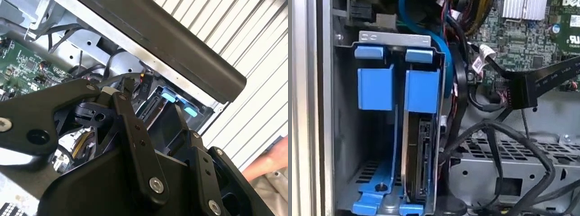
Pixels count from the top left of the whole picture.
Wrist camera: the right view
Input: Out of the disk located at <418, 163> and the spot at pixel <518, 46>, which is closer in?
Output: disk located at <418, 163>
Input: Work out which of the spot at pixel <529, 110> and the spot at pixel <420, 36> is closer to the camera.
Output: spot at pixel <420, 36>
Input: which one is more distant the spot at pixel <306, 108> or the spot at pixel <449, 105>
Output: spot at pixel <306, 108>
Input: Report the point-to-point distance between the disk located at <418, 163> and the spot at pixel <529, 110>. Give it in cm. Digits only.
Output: 19.1
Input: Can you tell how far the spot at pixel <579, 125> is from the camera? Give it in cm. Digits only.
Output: 34.2
